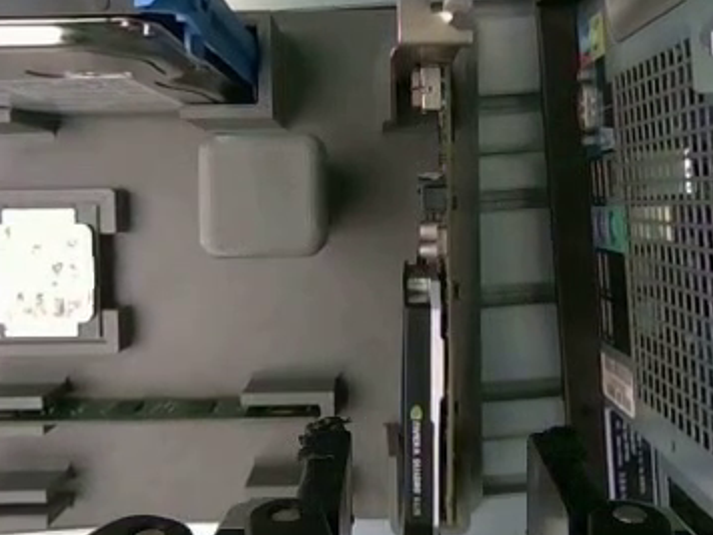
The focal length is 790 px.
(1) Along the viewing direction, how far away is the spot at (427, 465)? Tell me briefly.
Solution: The camera is 0.254 meters from the spot at (427, 465).
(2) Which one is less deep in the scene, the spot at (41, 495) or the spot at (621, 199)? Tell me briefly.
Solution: The spot at (621, 199), by the look of it.
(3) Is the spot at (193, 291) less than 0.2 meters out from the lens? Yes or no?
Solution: No
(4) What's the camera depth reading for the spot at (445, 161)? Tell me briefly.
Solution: About 0.245 meters.
